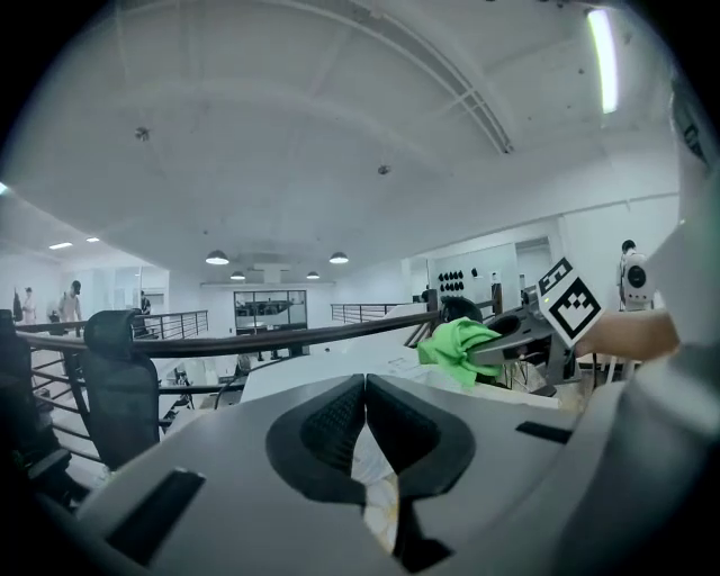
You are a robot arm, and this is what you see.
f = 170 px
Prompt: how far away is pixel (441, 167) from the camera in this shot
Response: About 2.76 m.

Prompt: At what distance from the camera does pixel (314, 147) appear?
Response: It's 2.21 m away.

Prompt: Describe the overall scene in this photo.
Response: This is a wide fisheye view of a bright, white-walled indoor space with lamps hanging from the ceiling and dark railings. A gripper with black fingers is in the foreground, and on the right a bright green cloth is next to another device with a black-and-white square marker. Office chairs stand on the left, and a few figures can be seen in the background.

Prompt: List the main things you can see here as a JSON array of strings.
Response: ["black gripper fingers", "green cloth", "black-and-white square marker", "office chairs", "railing", "hanging lamps", "ceiling light", "arm"]

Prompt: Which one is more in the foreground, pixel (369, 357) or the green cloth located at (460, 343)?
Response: Going with the green cloth located at (460, 343).

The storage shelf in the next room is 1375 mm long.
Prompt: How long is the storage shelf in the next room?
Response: 1375 mm

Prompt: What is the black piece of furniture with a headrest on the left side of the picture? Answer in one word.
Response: Chair

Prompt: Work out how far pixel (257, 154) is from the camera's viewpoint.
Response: That's 2.03 m.

